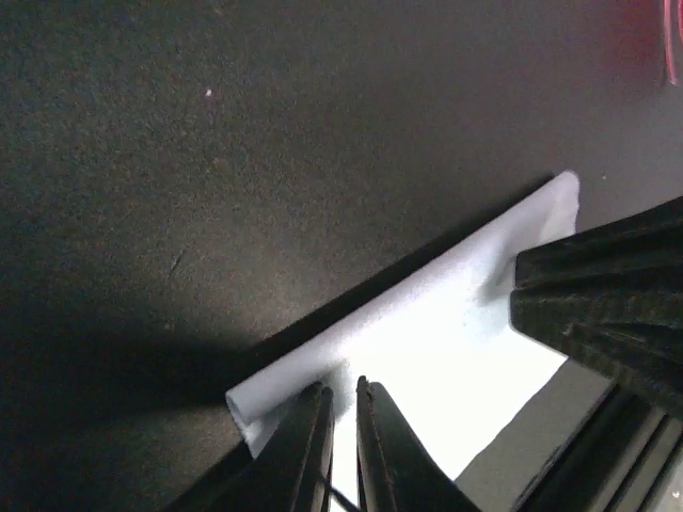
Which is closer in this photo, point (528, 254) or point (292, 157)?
point (292, 157)

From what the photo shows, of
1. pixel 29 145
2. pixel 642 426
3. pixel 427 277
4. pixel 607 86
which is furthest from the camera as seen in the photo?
pixel 642 426

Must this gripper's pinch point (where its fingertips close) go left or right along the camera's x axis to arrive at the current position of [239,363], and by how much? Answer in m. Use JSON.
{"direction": "left", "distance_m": 0.022}

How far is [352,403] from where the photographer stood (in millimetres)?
103

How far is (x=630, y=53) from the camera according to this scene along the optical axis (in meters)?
0.179

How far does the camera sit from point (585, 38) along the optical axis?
157 millimetres

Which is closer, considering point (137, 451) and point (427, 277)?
point (137, 451)

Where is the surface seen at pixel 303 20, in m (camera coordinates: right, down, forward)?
(-0.008, -0.051, 0.090)

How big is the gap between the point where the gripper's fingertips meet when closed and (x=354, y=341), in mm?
14

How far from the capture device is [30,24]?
2.49 inches

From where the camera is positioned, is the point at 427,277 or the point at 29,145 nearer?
the point at 29,145

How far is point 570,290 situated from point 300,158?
75mm

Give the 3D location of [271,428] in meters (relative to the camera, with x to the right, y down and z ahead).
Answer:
(-0.015, 0.036, 0.089)

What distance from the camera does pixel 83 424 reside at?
71 millimetres

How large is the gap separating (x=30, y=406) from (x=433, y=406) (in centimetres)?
9.6

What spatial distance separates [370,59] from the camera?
10.1cm

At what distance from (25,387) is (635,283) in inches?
4.81

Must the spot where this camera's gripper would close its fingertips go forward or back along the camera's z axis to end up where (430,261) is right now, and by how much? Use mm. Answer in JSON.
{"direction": "forward", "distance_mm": 21}

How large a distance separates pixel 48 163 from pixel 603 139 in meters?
0.190

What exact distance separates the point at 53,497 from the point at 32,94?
0.216 ft

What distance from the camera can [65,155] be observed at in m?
0.067

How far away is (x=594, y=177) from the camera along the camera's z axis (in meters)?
0.169

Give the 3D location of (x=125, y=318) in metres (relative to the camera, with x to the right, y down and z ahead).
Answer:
(-0.039, 0.010, 0.074)

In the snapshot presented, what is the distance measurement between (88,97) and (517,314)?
113 millimetres

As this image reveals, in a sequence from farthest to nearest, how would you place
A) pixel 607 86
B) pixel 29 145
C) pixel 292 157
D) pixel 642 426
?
pixel 642 426 → pixel 607 86 → pixel 292 157 → pixel 29 145

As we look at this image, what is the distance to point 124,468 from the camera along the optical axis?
7.5 cm

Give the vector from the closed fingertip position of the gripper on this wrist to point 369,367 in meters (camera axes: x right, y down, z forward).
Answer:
(0.006, -0.006, 0.009)
